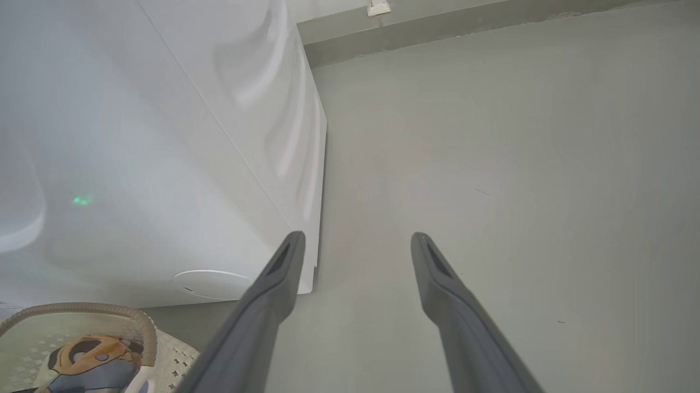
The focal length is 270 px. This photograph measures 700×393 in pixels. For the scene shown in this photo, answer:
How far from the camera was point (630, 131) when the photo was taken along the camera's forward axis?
1.496 ft

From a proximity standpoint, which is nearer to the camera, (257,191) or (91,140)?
(91,140)

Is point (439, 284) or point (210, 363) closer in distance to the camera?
point (210, 363)

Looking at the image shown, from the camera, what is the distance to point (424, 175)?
51.2 centimetres

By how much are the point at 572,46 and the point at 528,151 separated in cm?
43.2

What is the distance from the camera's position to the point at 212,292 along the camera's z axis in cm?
37.3

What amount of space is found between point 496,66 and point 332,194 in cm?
55.0

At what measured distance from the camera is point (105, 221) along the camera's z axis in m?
0.234

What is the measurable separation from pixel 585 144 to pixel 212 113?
58.5 centimetres

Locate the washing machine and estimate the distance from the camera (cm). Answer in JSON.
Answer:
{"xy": [164, 136], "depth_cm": 16.8}

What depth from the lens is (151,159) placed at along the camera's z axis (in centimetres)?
17.9

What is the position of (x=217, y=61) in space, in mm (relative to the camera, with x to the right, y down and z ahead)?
(-115, -135, 230)

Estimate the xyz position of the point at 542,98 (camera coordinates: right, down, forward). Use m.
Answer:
(0.410, -0.255, 0.565)

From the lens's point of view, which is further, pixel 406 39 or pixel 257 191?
pixel 406 39

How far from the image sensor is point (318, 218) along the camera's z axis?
1.612 feet

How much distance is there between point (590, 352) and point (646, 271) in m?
0.138

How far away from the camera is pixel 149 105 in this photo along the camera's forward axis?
6.14 inches

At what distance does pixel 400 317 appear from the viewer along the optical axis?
1.194ft
